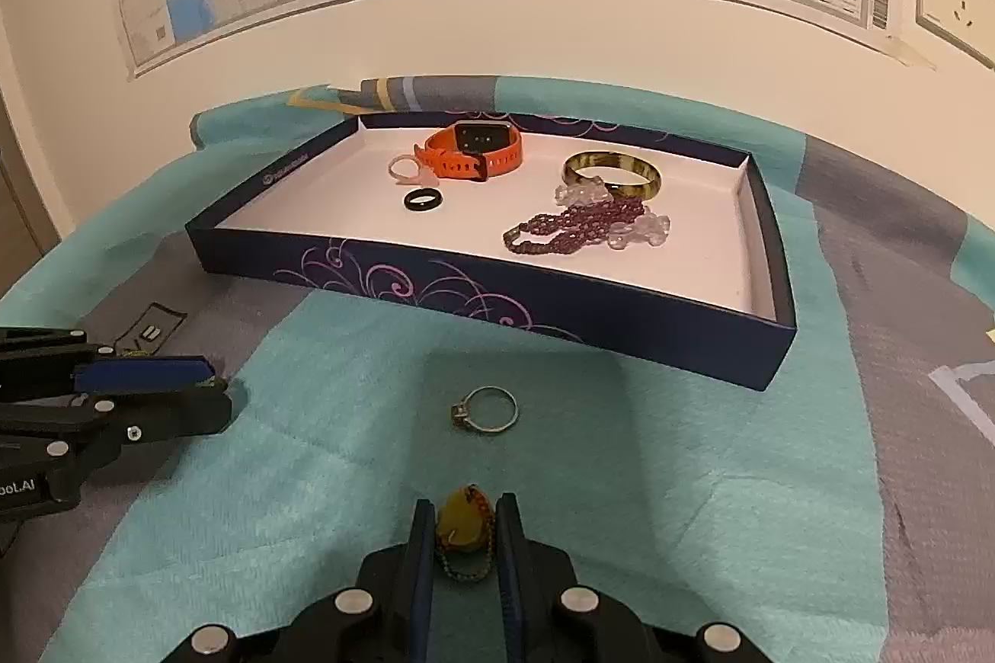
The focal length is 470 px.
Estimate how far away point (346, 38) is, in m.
0.353
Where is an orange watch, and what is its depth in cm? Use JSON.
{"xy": [478, 161], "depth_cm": 25.8}
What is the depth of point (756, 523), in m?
0.116
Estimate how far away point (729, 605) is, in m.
0.103
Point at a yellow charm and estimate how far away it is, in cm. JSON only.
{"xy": [465, 523], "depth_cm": 12.1}
